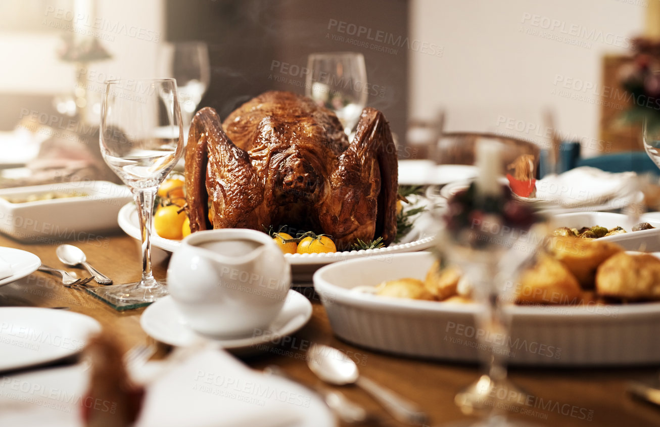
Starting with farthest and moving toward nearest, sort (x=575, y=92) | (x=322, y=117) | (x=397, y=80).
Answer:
1. (x=397, y=80)
2. (x=575, y=92)
3. (x=322, y=117)

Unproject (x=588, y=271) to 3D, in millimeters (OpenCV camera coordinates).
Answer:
(268, 60, 791)

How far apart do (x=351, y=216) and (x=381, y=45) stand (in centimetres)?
465

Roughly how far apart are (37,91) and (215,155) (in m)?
4.32

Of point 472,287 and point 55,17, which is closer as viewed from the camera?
point 472,287

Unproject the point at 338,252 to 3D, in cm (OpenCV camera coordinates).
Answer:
(1, 6, 108)

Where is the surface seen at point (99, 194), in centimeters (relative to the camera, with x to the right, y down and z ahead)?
(-47, -4, 152)

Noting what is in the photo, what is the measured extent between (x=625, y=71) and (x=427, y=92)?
490 cm

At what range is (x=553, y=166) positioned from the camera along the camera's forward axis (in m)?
0.51

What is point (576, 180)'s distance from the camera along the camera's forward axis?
155 cm

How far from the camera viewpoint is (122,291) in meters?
1.03

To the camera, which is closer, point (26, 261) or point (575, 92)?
point (26, 261)

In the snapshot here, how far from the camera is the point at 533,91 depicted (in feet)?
14.9

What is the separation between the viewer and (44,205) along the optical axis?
4.51 feet

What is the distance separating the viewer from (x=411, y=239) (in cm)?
132

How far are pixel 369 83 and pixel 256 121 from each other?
4.34 m

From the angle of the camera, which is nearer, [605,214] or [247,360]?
[247,360]

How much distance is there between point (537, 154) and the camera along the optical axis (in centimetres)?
53

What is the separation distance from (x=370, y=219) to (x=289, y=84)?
14.1 feet

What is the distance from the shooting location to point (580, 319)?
703mm

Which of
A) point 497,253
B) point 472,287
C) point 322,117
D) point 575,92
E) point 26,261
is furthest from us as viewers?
point 575,92

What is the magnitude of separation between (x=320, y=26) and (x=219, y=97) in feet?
3.00

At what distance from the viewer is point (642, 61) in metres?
0.59
